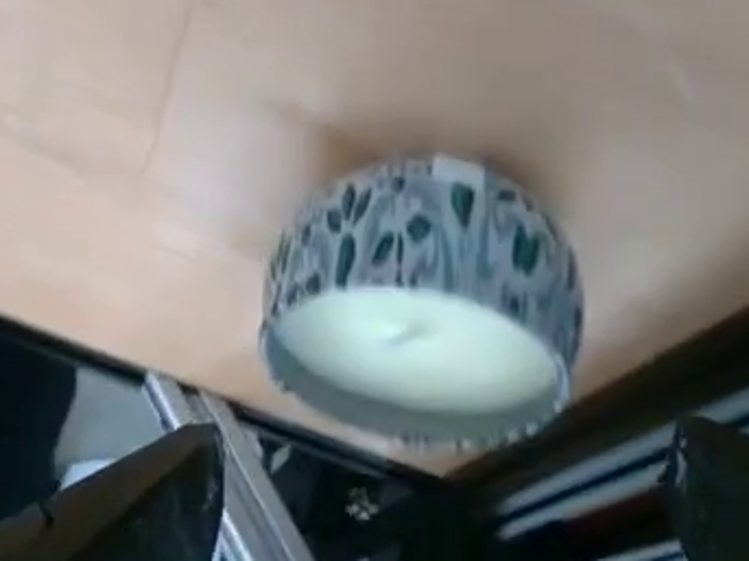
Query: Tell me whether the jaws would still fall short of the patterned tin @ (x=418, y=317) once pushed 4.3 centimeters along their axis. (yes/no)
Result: No
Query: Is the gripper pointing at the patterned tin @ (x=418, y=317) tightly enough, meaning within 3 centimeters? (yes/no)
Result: Yes
